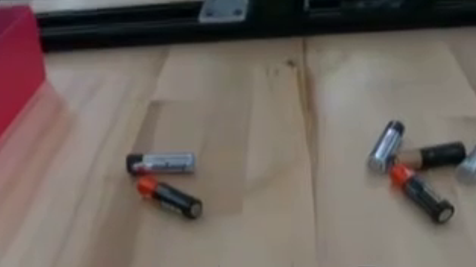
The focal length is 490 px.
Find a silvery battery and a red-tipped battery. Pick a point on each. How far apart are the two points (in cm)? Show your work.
Silvery battery: pixel (143, 163), depth ≈ 35.4 cm
Red-tipped battery: pixel (435, 207), depth ≈ 29.6 cm
Difference across the image ≈ 19.1 cm
Depth difference = 35.4 - 29.6 = 5.8 cm
Straight-line distance = √(difference across the image² + depth difference²) = √(19.1² + 5.8²) = 20.0 cm
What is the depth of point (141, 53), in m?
0.517
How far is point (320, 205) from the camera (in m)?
0.321
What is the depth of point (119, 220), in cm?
32.7
